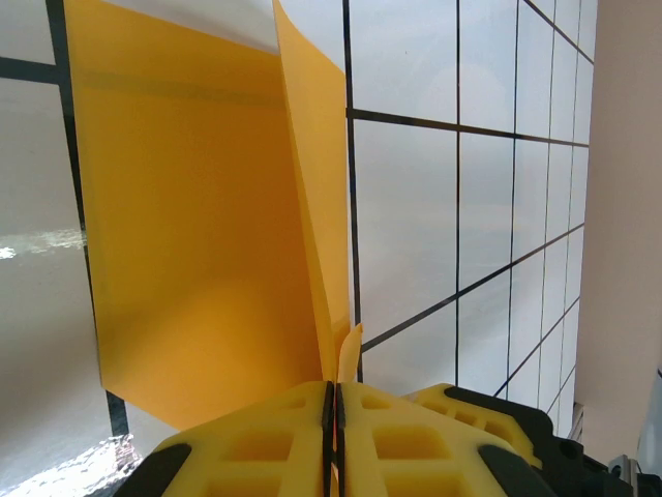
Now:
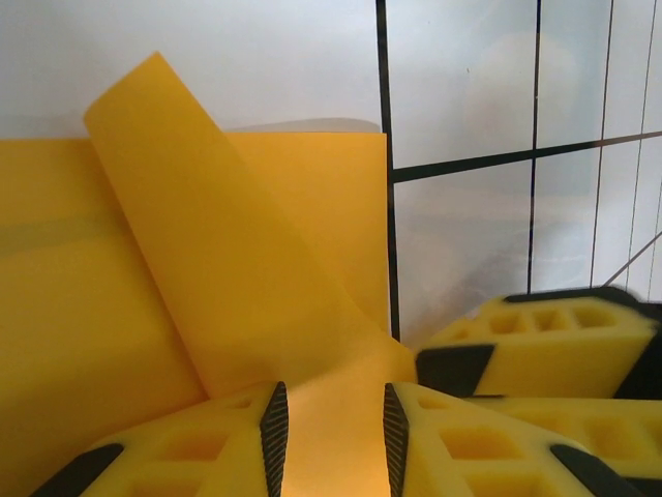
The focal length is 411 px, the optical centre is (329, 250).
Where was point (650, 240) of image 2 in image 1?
[565, 233]
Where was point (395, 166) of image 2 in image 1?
[354, 106]
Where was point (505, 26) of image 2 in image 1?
[433, 27]
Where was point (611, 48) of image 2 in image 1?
[520, 63]
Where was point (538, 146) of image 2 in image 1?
[462, 123]
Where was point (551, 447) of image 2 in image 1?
on the gripper
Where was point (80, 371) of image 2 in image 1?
[154, 180]
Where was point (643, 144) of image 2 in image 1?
[553, 148]
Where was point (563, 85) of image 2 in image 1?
[480, 81]
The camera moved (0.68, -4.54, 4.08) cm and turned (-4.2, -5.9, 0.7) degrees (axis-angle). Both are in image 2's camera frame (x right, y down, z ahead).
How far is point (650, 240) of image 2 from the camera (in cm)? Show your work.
In image 1: (565, 233)
Lens distortion: small
Corrected for the turn = (565, 233) rotated by (4.2, 5.9, -0.7) degrees = (626, 197)
Disparity in y = 197 - 240 = -43 px
Pixels from centre = 197 - 250 = -53 px
Depth = (focal length * move down - pixels from centre * move ahead) / disparity = (411 * (-4.54) - (-53) * 4.08) / (-43) = (-1865.94 - (-216.24)) / (-43) = -1649.7 / (-43) = 38.4 cm
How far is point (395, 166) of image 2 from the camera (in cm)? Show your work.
In image 1: (354, 106)
Lens distortion: small
Corrected for the turn = (354, 106) rotated by (4.2, 5.9, -0.7) degrees = (396, 69)
Disparity in y = 69 - 166 = -97 px
Pixels from centre = 69 - 250 = -181 px
Depth = (focal length * move down - pixels from centre * move ahead) / disparity = (411 * (-4.54) - (-181) * 4.08) / (-97) = (-1865.94 - (-738.48)) / (-97) = -1127.46 / (-97) = 11.6 cm
